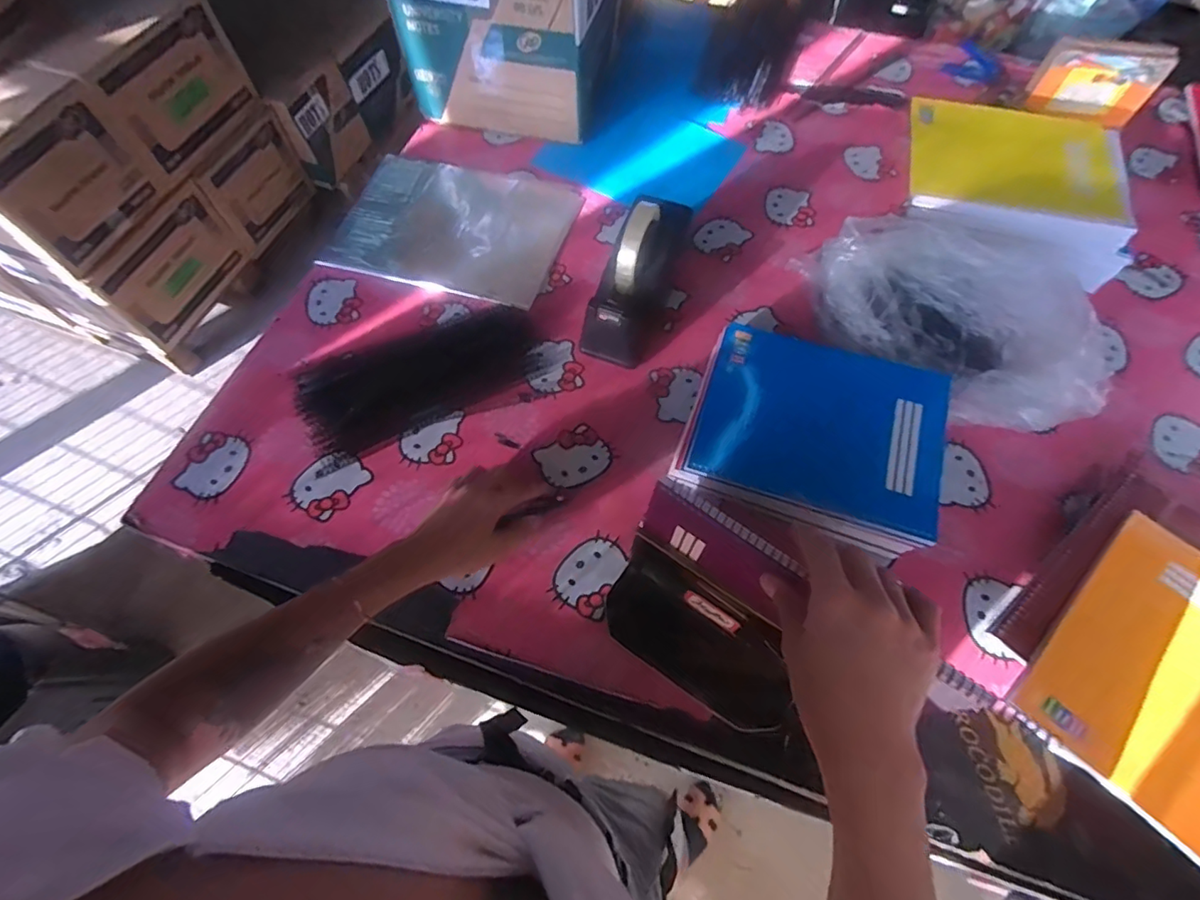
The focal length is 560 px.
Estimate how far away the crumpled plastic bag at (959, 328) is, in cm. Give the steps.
Edges: (802, 267), (1109, 348)
Real size: about 37.5 cm
Size in pixels = sqrt((1109 - 802)^2 + (348 - 267)^2) = 318 px
Depth = focal length * real size / size in pixels = 560 * 37.5 / 318 = 66.0 cm
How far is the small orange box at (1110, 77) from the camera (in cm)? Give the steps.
Edges: (1023, 106), (1177, 50)
Real size: about 24.7 cm
Size in pixels = sqrt((1177 - 1023)^2 + (106 - 50)^2) = 164 px
Depth = focal length * real size / size in pixels = 560 * 24.7 / 164 = 84.3 cm
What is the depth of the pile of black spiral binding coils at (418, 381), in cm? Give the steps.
Edges: (302, 419), (540, 339)
Real size: about 30.9 cm
Size in pixels = sqrt((540 - 302)^2 + (419 - 339)^2) = 251 px
Depth = focal length * real size / size in pixels = 560 * 30.9 / 251 = 68.9 cm
